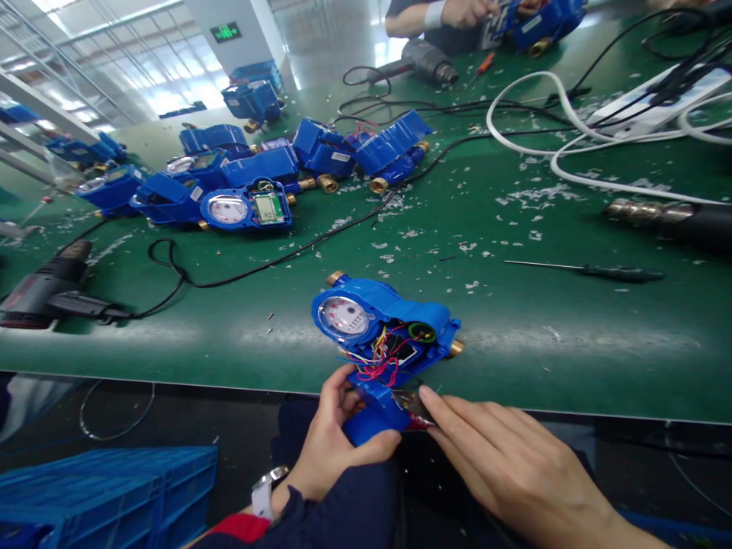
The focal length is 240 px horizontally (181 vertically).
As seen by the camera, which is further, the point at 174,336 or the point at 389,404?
the point at 174,336

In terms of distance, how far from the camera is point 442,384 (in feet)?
0.922

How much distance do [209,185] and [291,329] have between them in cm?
41.2

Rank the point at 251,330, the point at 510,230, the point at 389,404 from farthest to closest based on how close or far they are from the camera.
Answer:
the point at 510,230
the point at 251,330
the point at 389,404

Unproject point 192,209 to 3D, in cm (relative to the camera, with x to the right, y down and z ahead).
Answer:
(-31.7, -15.8, 40.4)

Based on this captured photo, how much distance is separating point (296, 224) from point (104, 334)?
432 mm

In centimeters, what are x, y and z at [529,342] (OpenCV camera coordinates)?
(19.0, 10.7, 30.1)

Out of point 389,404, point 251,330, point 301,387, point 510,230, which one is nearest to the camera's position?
point 389,404

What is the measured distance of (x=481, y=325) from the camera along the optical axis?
0.315m

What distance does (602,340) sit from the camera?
29.7 centimetres

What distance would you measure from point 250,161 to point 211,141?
22.1 cm

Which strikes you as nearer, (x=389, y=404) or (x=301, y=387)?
(x=389, y=404)

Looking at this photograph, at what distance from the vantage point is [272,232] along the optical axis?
1.496ft

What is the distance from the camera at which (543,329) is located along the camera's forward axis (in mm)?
308

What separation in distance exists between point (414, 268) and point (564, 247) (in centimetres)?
20.5

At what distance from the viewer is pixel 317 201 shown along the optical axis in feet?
1.622

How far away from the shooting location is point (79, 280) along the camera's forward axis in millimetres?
428

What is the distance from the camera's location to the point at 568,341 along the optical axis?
298mm

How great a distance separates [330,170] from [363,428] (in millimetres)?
525

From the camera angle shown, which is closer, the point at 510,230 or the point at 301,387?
the point at 301,387

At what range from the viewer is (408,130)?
419 millimetres

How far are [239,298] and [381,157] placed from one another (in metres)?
0.398

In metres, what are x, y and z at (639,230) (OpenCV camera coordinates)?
(0.368, -0.079, 0.368)
